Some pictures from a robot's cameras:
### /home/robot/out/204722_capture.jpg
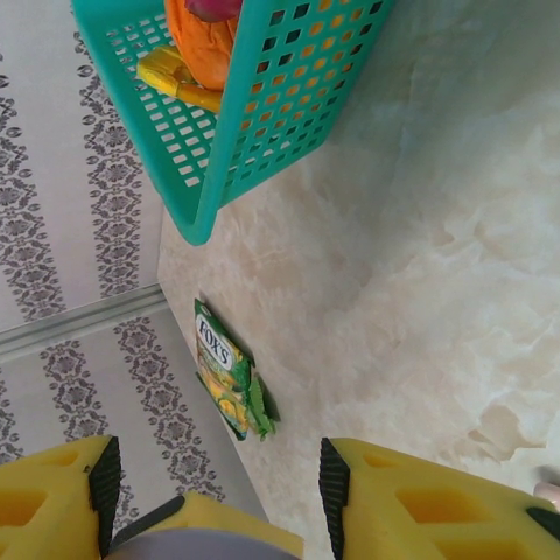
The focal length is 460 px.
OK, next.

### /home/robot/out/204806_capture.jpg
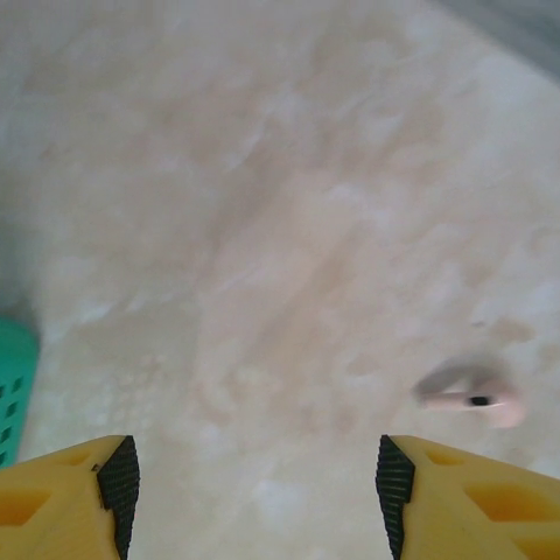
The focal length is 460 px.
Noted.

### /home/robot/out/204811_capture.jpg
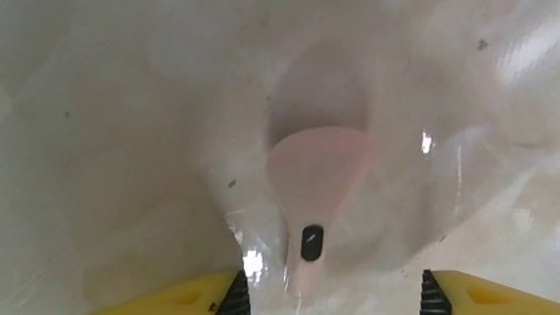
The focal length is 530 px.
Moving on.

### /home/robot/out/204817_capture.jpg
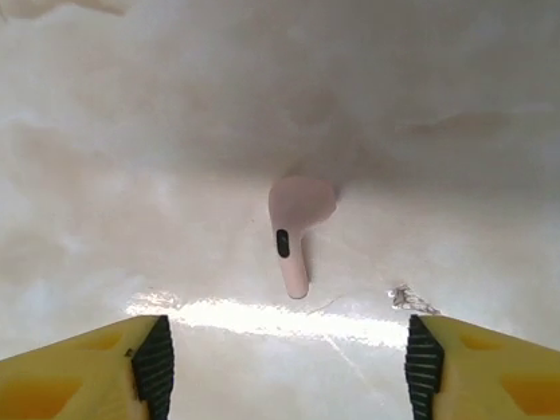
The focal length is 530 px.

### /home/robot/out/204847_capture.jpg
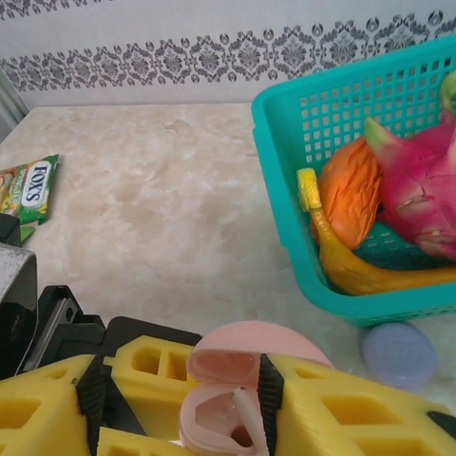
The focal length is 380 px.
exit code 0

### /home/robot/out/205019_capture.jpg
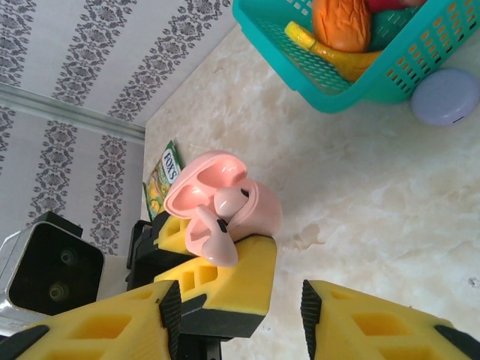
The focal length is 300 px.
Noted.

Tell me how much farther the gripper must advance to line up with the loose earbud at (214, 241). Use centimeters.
2.7 cm
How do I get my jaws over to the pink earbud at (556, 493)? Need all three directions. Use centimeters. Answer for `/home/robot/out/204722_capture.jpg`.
right: 16.0 cm, down: 11.1 cm, forward: 8.2 cm
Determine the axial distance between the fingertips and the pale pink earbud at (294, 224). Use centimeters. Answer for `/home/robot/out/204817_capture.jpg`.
4.1 cm
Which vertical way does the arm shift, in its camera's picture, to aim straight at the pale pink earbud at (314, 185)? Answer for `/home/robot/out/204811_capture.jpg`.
up
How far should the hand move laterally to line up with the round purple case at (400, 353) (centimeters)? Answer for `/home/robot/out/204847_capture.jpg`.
right: 16.5 cm
